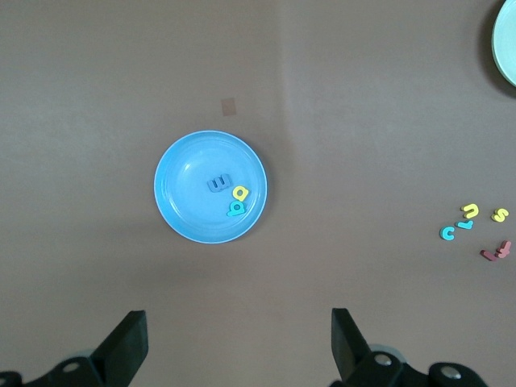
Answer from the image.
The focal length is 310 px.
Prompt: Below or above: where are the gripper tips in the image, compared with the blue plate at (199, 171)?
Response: below

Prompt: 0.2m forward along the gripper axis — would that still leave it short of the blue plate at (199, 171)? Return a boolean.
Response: true

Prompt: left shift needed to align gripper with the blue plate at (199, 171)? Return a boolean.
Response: true

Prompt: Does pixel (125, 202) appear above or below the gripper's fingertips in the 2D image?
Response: above

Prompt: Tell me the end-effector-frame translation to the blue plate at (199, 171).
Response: left 0.100m / up 0.073m / forward 0.406m

